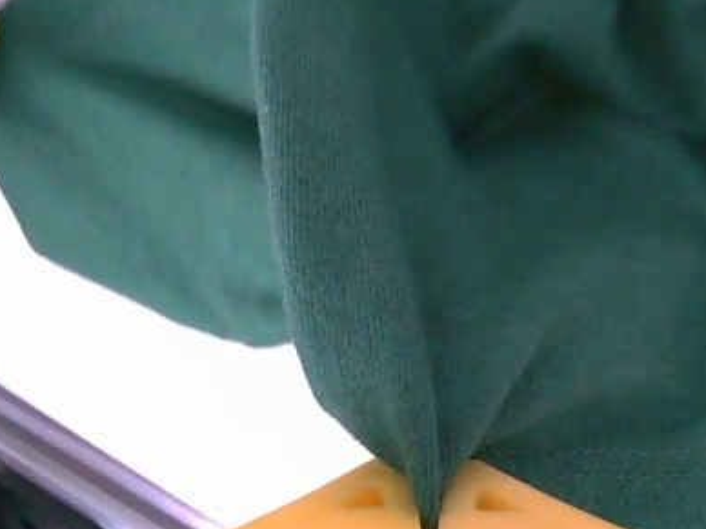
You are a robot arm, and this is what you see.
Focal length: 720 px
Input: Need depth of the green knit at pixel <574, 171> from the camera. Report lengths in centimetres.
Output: 18.9 cm
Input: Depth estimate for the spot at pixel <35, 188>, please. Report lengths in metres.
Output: 0.301 m
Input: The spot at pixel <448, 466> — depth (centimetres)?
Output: 8.5 cm
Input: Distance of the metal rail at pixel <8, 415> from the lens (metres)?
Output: 0.390 m
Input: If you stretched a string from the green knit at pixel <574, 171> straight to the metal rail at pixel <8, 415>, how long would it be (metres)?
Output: 0.328 m
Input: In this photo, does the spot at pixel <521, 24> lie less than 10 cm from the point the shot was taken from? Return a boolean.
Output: false
